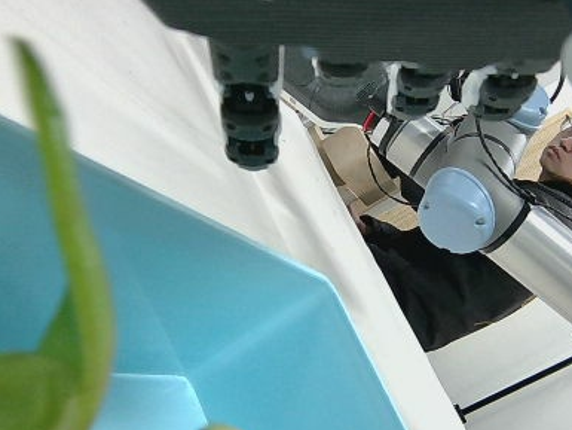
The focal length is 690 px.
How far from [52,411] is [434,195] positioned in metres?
0.493

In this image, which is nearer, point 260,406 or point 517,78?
point 517,78

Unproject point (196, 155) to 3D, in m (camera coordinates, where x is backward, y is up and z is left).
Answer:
(-0.685, 0.058, 0.086)

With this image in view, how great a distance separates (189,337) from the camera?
1.143 feet

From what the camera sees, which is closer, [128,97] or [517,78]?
[517,78]

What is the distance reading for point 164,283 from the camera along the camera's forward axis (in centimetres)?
29.0

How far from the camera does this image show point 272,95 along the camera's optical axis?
184 millimetres

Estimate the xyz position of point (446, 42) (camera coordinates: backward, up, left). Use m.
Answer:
(-0.098, 0.025, -0.023)

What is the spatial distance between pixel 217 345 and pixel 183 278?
0.091 meters

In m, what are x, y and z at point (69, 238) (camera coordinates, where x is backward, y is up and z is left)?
(-0.200, -0.007, 0.060)

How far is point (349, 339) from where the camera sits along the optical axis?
0.350 meters

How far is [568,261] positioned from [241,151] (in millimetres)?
492

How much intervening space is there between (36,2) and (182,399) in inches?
13.10

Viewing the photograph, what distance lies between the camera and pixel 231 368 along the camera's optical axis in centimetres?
37.7

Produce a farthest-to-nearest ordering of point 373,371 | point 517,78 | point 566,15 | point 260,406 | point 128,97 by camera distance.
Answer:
point 128,97 > point 260,406 > point 373,371 > point 517,78 > point 566,15

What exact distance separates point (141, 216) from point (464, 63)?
0.529 ft

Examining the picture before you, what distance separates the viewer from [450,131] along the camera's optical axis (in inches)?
26.11

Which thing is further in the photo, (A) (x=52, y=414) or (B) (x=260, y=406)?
(B) (x=260, y=406)

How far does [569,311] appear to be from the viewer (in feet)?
2.025

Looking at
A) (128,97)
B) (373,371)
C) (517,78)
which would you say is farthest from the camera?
(128,97)

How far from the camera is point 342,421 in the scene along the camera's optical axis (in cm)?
33.5

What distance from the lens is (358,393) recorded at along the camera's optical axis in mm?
336

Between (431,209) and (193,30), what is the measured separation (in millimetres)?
548
